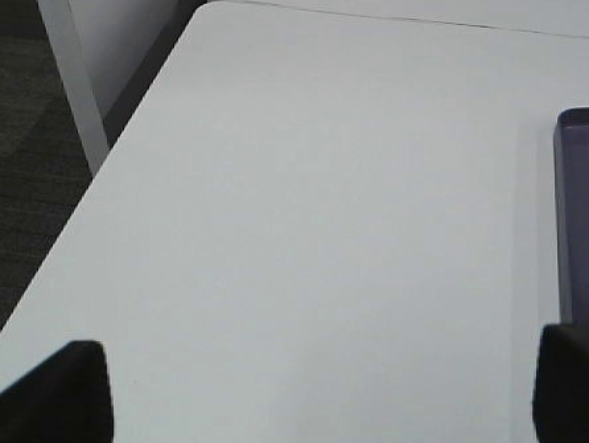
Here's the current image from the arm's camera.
### Find the distance between pixel (0,160) and pixel (138,0). (in m)
1.048 m

### Tell me whether pixel (213,421) is closer to the camera than pixel (544,401).
no

### How far back from the lens is pixel (535,193)? (in m)
0.493 m

### How much is the distance from pixel (544,401) to pixel (95,431)? (in m)
0.078 m

### Tell me how far into the scene pixel (138,0) sits, measured from the camera. (in m)
0.674 m

### Quick one: depth of pixel (95,431)? (in m)
0.114 m

### What's the depth of pixel (229,68) in this frame? (in m)
0.595 m

### Find the depth of pixel (0,160). (in m)
1.572 m

